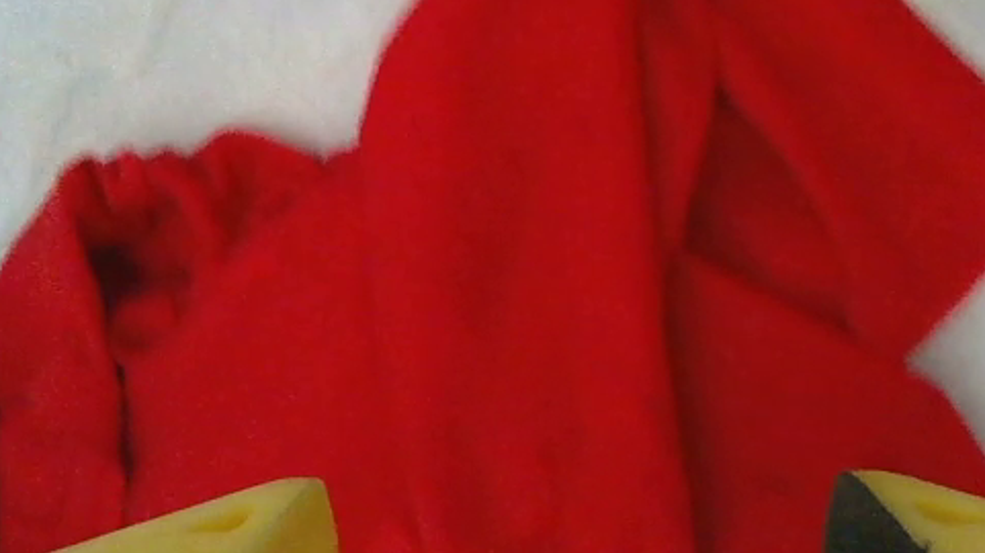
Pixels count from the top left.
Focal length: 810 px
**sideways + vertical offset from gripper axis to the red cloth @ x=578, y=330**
It's 0.1 in to the right and 2.3 in down.

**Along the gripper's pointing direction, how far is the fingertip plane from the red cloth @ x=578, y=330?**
Roughly 4.9 in ahead of the tips.

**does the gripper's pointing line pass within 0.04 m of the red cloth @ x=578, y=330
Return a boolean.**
False

